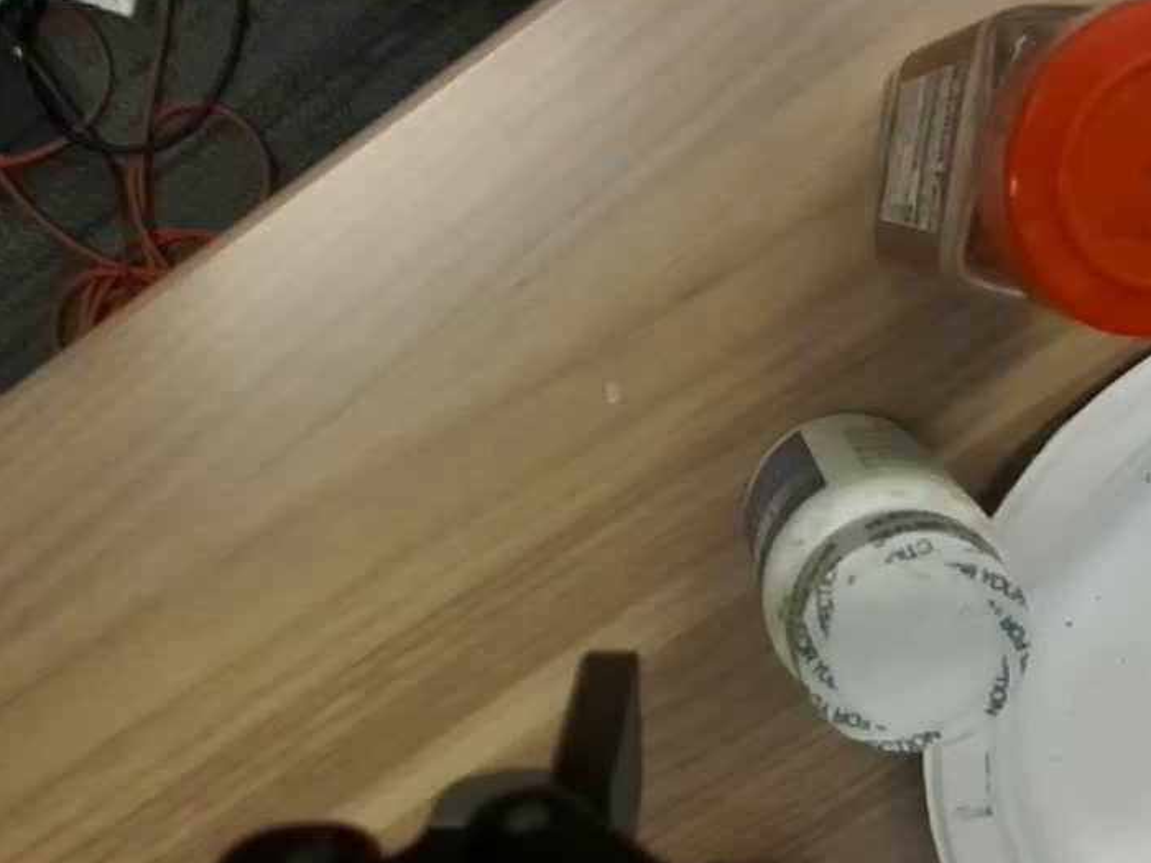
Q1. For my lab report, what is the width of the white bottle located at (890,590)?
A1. 41 mm

